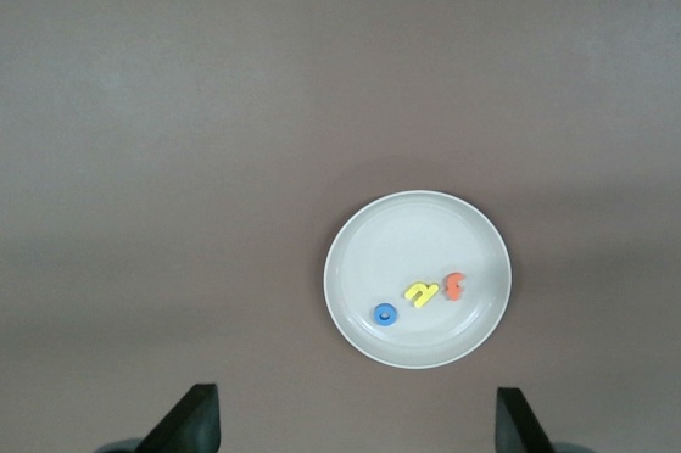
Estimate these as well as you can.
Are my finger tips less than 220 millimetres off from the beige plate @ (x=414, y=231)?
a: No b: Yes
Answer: a
